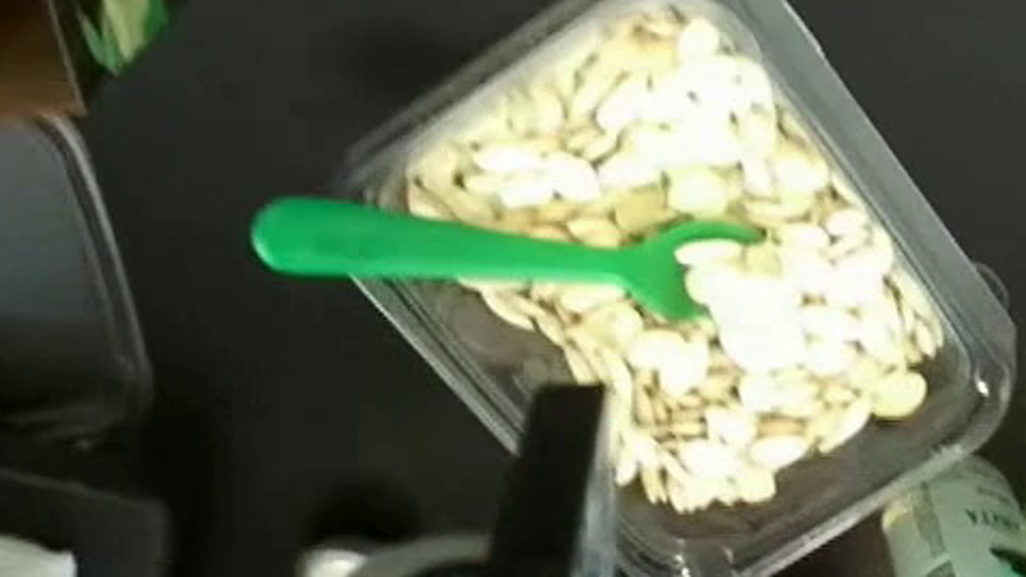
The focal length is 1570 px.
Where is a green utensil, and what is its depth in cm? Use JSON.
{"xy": [312, 234], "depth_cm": 41.9}
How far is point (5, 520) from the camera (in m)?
0.495
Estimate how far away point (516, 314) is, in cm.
47.9
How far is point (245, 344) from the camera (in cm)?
52.6
